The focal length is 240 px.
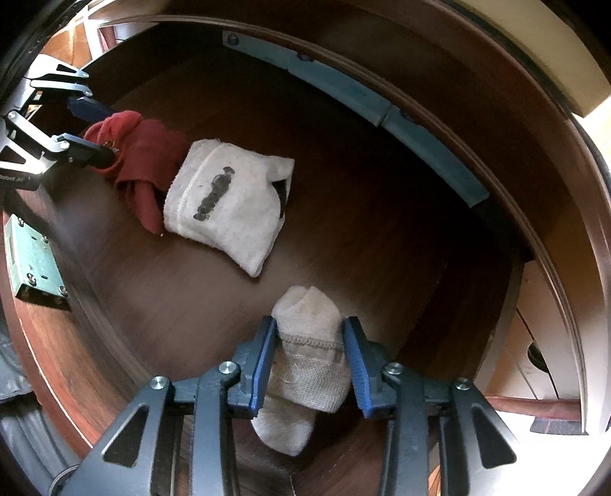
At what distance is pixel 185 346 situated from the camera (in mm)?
110

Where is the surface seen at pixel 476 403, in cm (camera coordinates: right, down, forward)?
(5.8, 4.8, 5.4)

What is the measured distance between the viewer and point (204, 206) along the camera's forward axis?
0.109 m

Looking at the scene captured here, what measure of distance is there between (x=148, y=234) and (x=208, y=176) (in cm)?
5.5

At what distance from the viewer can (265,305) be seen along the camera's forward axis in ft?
0.409

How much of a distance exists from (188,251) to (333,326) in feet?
0.295

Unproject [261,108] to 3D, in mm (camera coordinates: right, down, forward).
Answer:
(-39, -130, 163)

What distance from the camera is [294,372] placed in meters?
0.099

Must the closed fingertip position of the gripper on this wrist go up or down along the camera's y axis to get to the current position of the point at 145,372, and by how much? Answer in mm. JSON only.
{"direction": "down", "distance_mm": 26}

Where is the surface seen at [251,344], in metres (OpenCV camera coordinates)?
(-0.024, 0.034, 0.093)

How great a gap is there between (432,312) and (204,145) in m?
0.178

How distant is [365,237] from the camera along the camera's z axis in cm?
14.7

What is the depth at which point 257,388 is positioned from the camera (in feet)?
0.235

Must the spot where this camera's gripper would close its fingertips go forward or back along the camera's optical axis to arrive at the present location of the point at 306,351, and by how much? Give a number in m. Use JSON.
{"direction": "back", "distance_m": 0.029}

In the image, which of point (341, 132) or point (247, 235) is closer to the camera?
point (247, 235)

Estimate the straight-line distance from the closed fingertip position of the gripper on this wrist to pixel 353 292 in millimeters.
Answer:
33

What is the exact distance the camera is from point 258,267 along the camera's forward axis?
0.123m

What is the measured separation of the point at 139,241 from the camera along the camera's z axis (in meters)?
0.118

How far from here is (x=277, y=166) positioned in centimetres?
12.1

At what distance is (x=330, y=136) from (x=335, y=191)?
5.5cm

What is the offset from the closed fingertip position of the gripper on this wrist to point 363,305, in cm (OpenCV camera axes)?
(3.1, -1.2, 0.5)

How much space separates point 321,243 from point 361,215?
1.40 inches

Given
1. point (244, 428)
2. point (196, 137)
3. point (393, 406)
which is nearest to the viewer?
point (393, 406)

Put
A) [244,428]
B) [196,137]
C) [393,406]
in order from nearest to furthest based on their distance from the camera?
[393,406] → [244,428] → [196,137]

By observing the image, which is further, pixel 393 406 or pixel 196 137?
pixel 196 137

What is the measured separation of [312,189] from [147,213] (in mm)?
104
